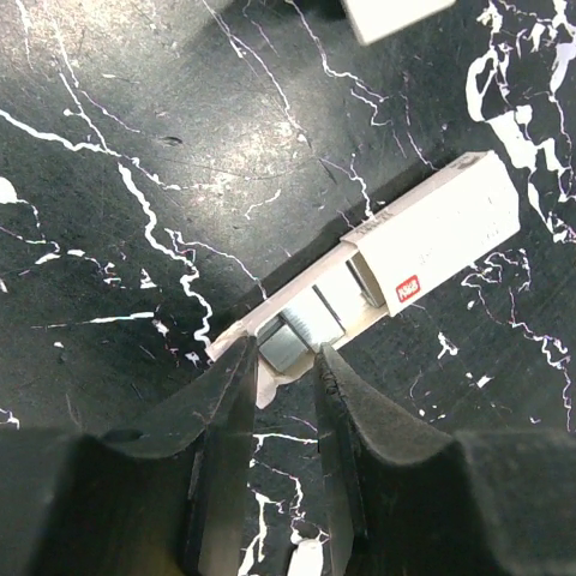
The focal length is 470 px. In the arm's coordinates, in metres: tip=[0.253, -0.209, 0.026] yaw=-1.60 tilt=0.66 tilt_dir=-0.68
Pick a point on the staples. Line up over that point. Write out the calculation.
Staples: pixel (394, 257)
Going straight down, the gripper lands at: (281, 349)
Error right in the picture ~ 0.033 m
Error up in the picture ~ 0.029 m
Picture right, in the arm's axes = (cos(yaw), sin(yaw)) = (cos(-1.60), sin(-1.60)) = (-0.029, -1.000)
Picture up, in the arm's axes = (-sin(yaw), cos(yaw)) = (1.000, -0.029)
Move = error right * picture right + error up * picture up = 0.033 * (-0.029, -1.000) + 0.029 * (1.000, -0.029) = (0.028, -0.034) m
Goal = tip + move = (0.253, -0.209) + (0.028, -0.034) = (0.281, -0.243) m
Distance to move = sqrt(0.028**2 + (-0.034)**2) = 0.044 m
Already lined up (within 0.02 m)? 0.044 >= 0.02, so no
